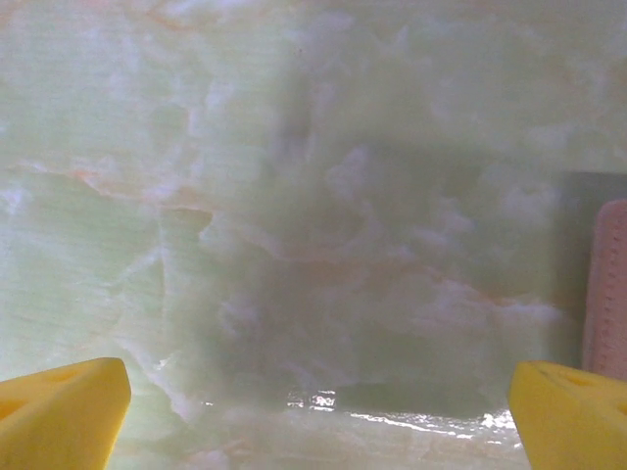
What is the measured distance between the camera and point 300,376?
11.4cm

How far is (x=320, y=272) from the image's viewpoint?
111 mm

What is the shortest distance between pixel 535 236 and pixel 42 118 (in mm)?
148

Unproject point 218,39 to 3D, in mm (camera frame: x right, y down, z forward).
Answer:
(-27, -56, 109)

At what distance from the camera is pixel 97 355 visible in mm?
118

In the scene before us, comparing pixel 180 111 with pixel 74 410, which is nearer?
pixel 74 410

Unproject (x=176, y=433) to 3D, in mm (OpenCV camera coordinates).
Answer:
(-42, 61, 118)

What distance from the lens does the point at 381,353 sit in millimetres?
112

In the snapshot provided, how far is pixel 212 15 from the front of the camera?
10.9 cm

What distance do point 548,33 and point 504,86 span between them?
0.018 metres

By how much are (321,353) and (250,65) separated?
0.086 m

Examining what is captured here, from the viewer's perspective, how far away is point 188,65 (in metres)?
0.111

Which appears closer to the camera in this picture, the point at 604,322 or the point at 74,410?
the point at 74,410

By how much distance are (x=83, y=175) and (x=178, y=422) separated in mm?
81

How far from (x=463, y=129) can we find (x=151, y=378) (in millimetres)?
118

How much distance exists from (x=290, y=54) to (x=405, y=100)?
3.5 cm

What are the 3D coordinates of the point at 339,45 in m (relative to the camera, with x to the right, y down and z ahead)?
(0.007, -0.053, 0.107)

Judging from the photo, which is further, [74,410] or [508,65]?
[508,65]

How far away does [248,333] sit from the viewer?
0.375ft

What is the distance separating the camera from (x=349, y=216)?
110 mm

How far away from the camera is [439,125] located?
0.106m
